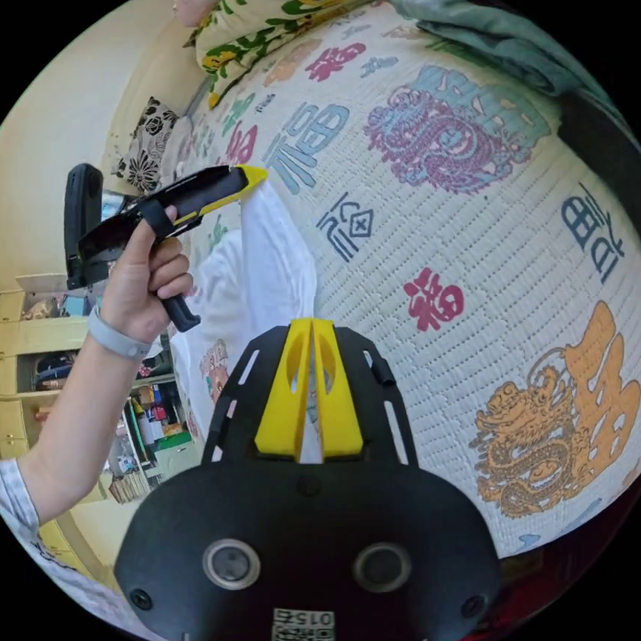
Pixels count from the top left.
**ok so point (265, 143) and point (385, 346), which one is further away from the camera in this shot**
point (265, 143)

**Do you think point (187, 163) or point (499, 320) is closer to the camera?**
point (499, 320)

**For point (465, 231) and point (362, 200), which is farther from the camera?**
point (362, 200)

**Along the viewing direction, how far away is point (434, 402) (inches)? No need to be exact.**
6 inches

**how far point (187, 163) from point (362, 200)
(in inches) No need to be exact.**
39 inches

